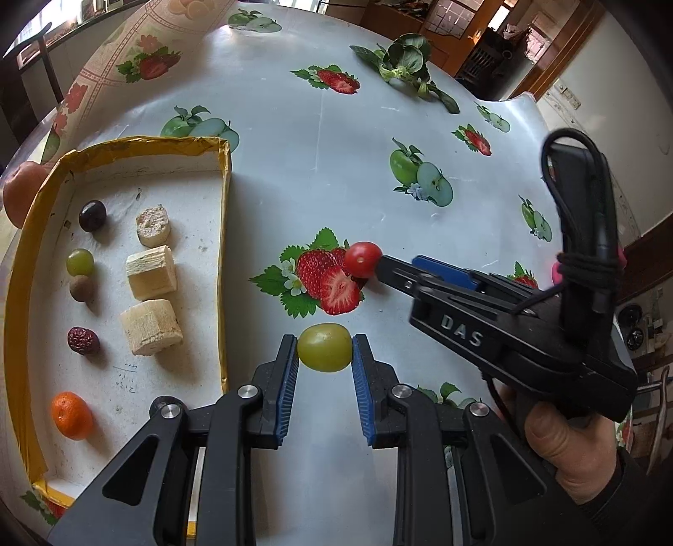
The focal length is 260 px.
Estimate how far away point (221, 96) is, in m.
0.224
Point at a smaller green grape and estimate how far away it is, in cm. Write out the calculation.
Pixel: (323, 345)
Opposite edges: (297, 347), (352, 347)
Apparent size = 352 − 297 = 55 px
True size ≈ 2.5 cm
Distance from the camera = focal length × true size / apparent size = 260 × 2.5 / 55 = 11.8 cm
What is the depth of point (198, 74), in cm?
22.1
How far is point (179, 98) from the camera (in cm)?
21.3
